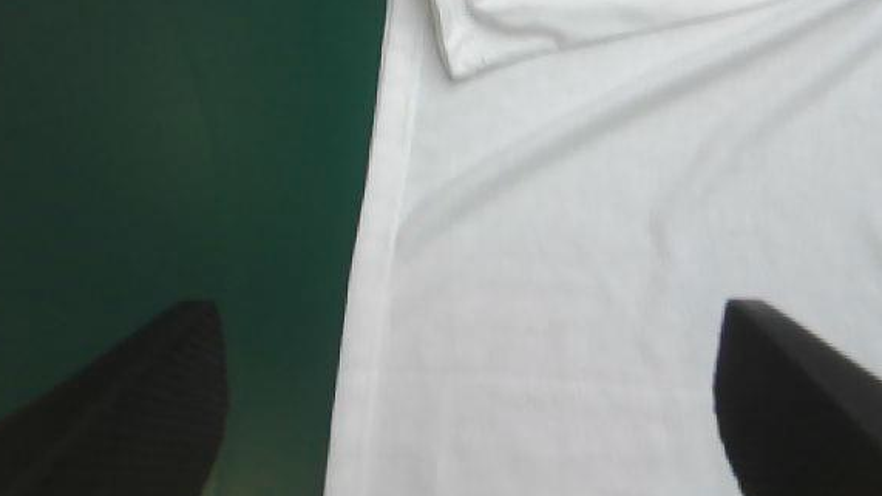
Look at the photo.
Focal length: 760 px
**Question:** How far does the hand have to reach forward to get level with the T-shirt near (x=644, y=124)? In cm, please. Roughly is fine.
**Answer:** 30 cm

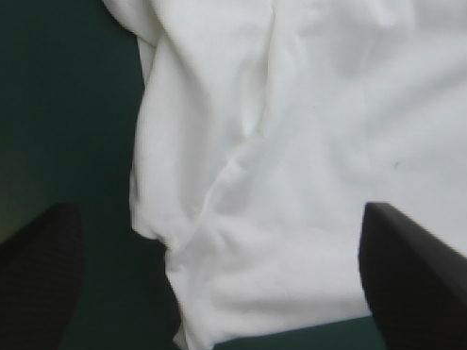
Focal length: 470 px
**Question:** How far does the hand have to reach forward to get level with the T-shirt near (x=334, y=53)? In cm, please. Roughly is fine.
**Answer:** 18 cm

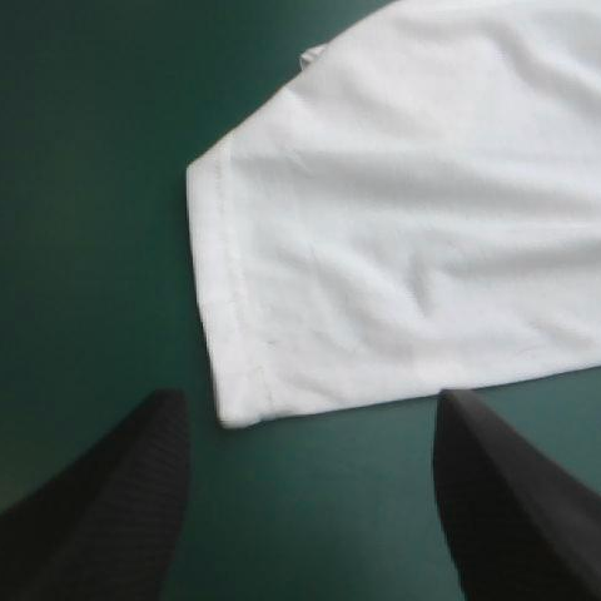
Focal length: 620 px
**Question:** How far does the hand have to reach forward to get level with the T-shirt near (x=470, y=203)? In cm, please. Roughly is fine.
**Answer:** 18 cm

